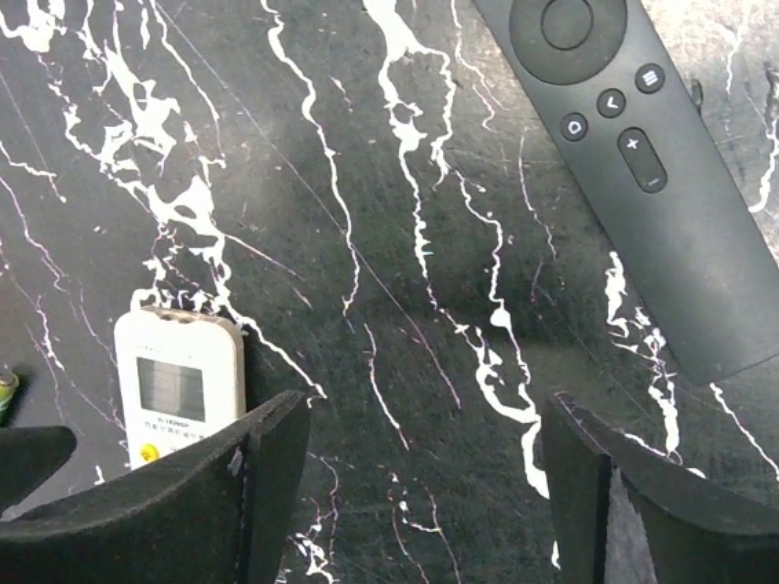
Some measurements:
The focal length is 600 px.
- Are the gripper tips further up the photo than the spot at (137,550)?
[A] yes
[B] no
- A
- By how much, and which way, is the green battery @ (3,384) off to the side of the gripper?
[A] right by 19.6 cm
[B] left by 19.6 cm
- B
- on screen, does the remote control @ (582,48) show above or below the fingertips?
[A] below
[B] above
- B
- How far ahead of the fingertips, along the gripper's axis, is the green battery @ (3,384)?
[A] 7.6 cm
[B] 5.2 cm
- A
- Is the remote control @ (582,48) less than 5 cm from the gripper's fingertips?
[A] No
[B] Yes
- A
